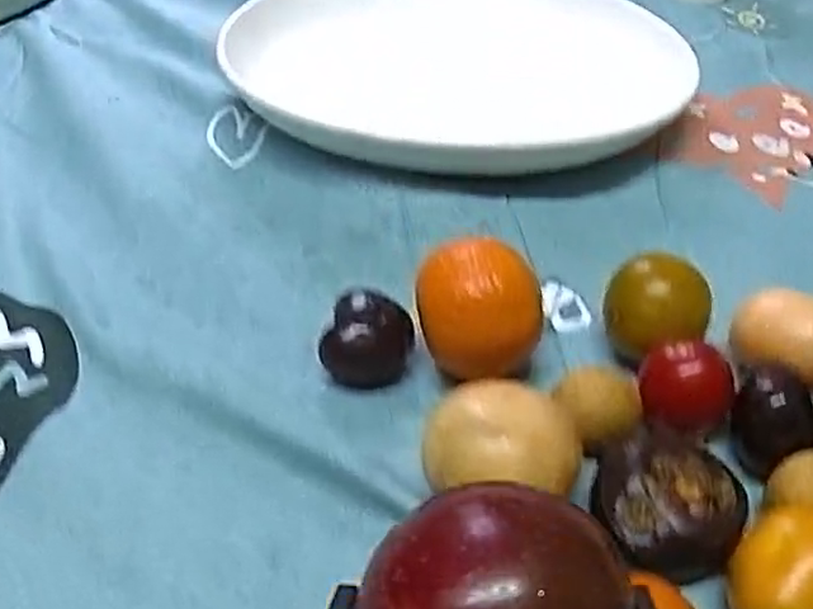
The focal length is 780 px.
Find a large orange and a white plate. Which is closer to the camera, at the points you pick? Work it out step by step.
Large orange: at (477, 289), depth ≈ 24.0 cm
White plate: at (428, 66), depth ≈ 40.9 cm
Compare the depths: 24.0 < 40.9
Closer: large orange
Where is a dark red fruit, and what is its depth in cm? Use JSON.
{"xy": [499, 605], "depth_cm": 9.6}
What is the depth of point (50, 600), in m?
0.19
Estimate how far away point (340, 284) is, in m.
0.29
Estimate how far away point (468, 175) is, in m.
0.33
